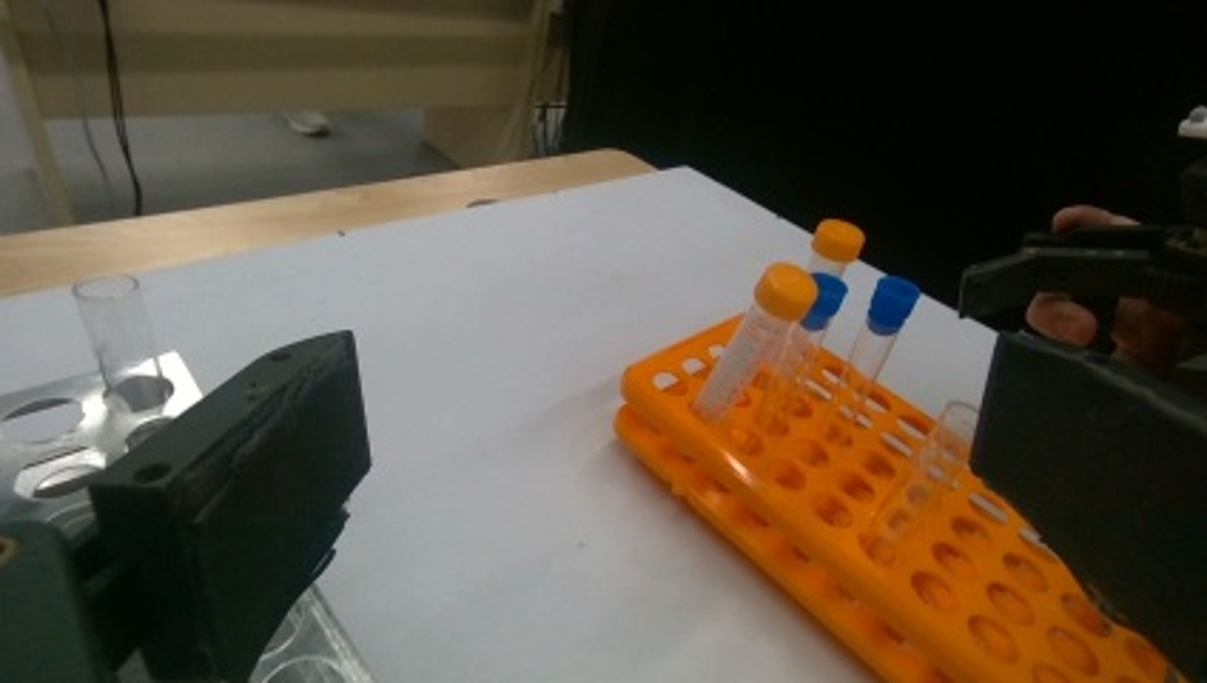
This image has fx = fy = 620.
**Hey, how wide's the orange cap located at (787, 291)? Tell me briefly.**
Close to 0.8 inches.

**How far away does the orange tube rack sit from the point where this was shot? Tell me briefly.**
8.7 inches or so.

